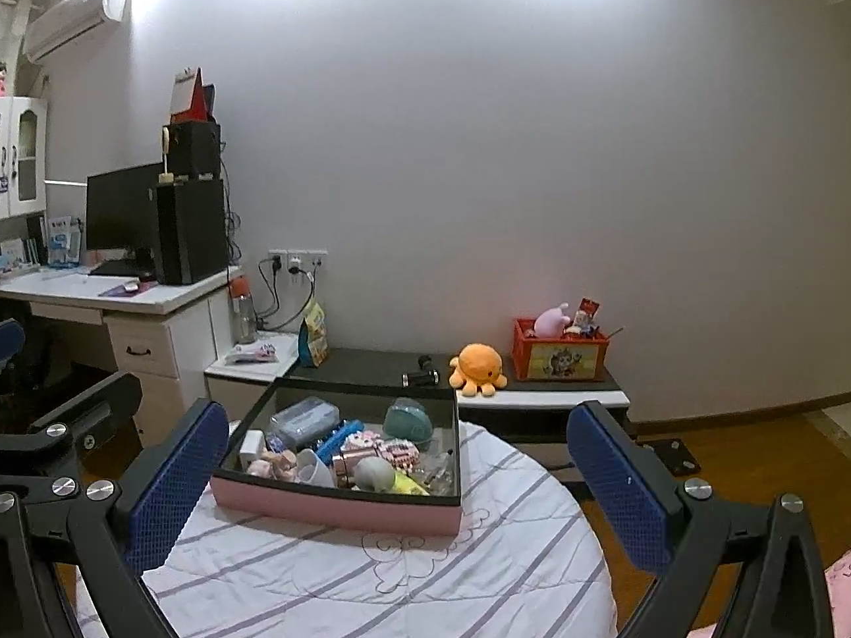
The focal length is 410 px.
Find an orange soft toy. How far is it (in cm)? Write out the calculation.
Location: (477, 367)
Edge pixels: (454, 370), (501, 370)
Apparent span = 501 - 454 = 47 px
Physical span ≈ 15.8 cm
Distance = focal length × physical span / apparent span = 410 × 15.8 / 47 = 137.8 cm
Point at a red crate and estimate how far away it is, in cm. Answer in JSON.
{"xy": [569, 359], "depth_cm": 131.1}
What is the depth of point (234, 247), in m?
1.604
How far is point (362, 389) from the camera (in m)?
0.597
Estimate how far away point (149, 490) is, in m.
0.072
